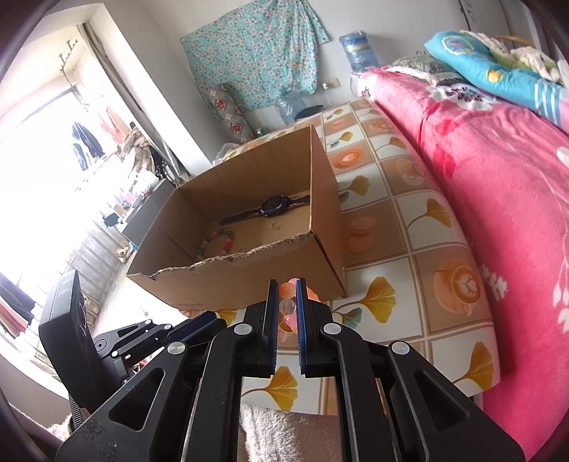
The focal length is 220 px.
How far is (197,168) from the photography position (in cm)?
184.7

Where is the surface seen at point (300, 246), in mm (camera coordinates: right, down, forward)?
(7, 9, 158)

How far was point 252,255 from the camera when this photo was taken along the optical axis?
0.17 m

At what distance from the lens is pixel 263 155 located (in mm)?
336

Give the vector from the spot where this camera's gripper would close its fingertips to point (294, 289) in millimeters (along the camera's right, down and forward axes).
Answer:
(1, -3, -2)

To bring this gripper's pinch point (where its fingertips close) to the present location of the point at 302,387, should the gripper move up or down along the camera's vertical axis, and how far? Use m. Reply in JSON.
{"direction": "down", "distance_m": 0.115}

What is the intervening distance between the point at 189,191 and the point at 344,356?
422 mm

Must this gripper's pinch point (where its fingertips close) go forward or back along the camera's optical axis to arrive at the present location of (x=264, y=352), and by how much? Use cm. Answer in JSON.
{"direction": "back", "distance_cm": 5.7}

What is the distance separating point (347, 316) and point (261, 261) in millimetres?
108

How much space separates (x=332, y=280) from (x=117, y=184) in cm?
289.9

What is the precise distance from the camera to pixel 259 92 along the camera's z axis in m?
1.78

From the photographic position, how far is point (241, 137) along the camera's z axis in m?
1.93

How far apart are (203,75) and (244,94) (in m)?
0.49

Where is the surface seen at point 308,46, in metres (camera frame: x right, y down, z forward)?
(0.157, -1.659, 1.407)

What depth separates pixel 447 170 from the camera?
272 mm

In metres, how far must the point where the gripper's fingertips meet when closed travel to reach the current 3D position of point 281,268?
0.05

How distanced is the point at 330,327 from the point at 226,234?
353mm

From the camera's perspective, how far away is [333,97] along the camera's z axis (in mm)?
1772

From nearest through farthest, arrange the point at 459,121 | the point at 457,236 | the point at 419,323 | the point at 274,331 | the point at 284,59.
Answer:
the point at 274,331 → the point at 419,323 → the point at 457,236 → the point at 459,121 → the point at 284,59

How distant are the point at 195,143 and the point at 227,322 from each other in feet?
5.93

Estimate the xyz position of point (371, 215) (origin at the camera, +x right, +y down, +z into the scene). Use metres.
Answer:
(0.108, -0.023, 0.277)

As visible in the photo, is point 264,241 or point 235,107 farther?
point 235,107

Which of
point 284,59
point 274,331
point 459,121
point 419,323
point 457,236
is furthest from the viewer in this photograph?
point 284,59

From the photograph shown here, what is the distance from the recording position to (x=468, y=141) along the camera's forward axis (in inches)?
9.04

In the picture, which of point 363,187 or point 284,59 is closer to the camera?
point 363,187

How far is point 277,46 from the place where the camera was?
1422 millimetres

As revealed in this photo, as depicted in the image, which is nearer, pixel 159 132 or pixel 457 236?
pixel 457 236
